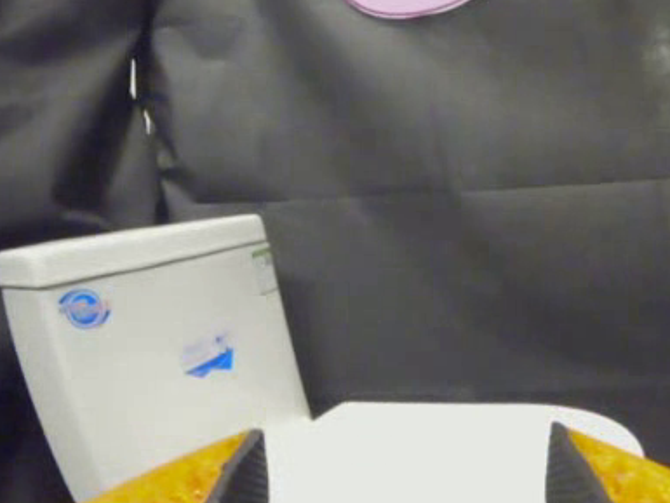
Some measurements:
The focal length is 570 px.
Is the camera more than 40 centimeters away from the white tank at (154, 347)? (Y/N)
Y
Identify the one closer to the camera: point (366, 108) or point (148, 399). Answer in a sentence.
Point (148, 399) is nearer.
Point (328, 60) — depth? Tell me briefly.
About 85.6 centimeters from the camera.
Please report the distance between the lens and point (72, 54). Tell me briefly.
Depth: 74.8 centimeters.
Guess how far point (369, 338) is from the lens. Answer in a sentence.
It's 90.0 centimeters away.
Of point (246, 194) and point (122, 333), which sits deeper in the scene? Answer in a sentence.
My answer is point (246, 194).
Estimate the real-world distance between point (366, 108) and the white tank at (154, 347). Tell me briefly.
Roughly 51.9 centimeters.
